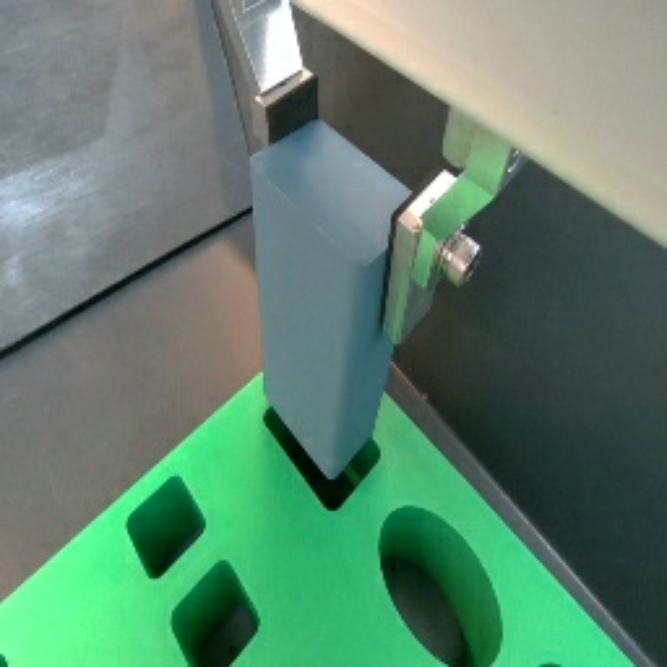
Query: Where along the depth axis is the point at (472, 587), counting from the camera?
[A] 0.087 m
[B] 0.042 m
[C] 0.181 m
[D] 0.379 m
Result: [C] 0.181 m
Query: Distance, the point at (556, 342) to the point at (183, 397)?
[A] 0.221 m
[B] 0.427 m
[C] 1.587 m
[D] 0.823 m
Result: [A] 0.221 m
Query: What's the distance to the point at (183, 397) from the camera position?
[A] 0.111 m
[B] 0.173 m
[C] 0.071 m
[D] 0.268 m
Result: [D] 0.268 m
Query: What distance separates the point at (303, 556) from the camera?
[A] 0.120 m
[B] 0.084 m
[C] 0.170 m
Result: [C] 0.170 m
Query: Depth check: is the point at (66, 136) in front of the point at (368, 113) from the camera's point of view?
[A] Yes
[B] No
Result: [B] No
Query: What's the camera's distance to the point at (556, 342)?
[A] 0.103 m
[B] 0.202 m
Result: [B] 0.202 m
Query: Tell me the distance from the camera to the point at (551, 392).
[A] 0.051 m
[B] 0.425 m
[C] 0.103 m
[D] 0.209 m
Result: [D] 0.209 m
